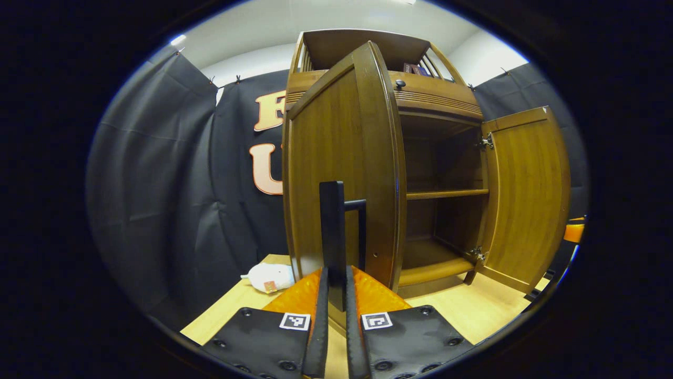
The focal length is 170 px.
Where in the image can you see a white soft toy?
(270, 278)

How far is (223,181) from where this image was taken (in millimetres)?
831

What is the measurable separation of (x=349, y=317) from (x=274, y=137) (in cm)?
95.6

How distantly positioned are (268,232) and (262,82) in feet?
3.744

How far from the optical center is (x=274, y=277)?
1.494 ft

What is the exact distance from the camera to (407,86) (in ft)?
1.070

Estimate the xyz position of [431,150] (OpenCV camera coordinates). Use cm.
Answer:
(44.4, -21.7, 65.6)

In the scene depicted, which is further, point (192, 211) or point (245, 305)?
point (192, 211)

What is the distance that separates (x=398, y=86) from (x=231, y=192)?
3.259 feet

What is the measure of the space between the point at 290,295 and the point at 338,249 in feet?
0.174

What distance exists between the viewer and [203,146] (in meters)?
0.727

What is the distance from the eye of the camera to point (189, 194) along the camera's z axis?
64.1 centimetres

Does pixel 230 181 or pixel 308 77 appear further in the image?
pixel 230 181

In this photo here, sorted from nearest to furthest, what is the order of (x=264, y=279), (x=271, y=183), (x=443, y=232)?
(x=264, y=279), (x=443, y=232), (x=271, y=183)

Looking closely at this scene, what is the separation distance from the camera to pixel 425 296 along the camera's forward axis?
379 millimetres

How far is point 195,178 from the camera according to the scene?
26.89 inches

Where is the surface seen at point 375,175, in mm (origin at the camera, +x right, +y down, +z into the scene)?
(37, -18, 149)

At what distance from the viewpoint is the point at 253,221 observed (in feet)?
3.080
